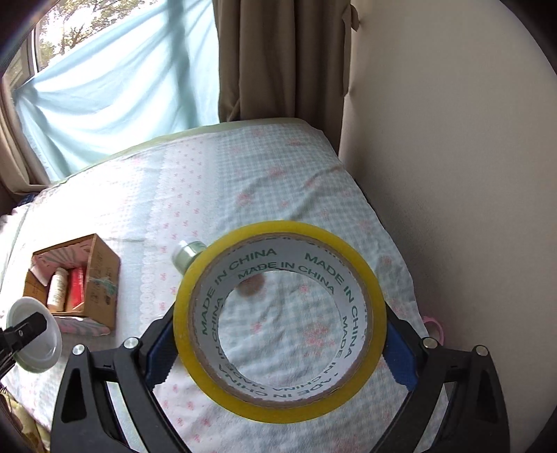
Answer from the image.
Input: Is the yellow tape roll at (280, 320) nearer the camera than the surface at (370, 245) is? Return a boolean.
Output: True
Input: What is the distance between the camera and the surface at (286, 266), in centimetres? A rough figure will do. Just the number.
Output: 11
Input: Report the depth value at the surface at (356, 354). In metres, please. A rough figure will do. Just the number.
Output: 0.08
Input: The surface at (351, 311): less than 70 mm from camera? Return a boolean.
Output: False
